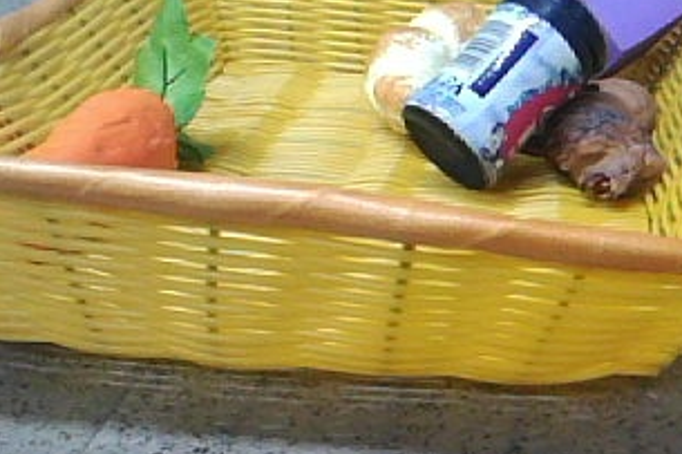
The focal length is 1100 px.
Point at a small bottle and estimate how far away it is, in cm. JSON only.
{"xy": [537, 48], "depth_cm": 42.8}
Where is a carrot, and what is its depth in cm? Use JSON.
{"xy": [119, 126], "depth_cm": 38.5}
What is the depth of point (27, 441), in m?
0.284
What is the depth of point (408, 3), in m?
0.584
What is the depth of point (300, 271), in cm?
25.8
